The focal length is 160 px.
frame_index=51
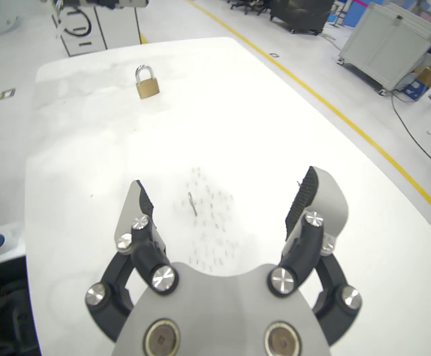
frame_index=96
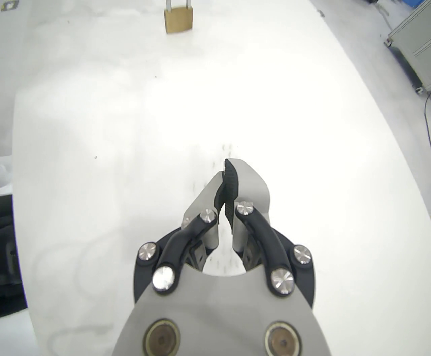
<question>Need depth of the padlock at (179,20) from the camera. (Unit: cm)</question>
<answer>Looking through the camera, the padlock at (179,20) is about 25 cm away.</answer>
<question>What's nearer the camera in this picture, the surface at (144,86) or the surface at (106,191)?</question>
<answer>In the comparison between the surface at (144,86) and the surface at (106,191), the closer to the camera is the surface at (106,191).</answer>
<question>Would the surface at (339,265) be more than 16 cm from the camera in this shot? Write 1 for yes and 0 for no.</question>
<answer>1</answer>
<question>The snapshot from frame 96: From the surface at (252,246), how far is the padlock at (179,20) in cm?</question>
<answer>The surface at (252,246) and the padlock at (179,20) are 34 cm apart.</answer>
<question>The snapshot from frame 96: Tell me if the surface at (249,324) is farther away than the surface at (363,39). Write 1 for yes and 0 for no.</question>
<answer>0</answer>
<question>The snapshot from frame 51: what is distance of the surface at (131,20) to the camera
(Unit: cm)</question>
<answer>From the lens, the surface at (131,20) is about 158 cm away.</answer>
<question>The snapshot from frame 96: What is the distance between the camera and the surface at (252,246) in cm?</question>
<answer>Seen from the camera, the surface at (252,246) lies at a depth of 8 cm.</answer>
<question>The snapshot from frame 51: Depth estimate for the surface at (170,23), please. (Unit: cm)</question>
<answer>Relative to the camera, the surface at (170,23) sits at a depth of 256 cm.</answer>
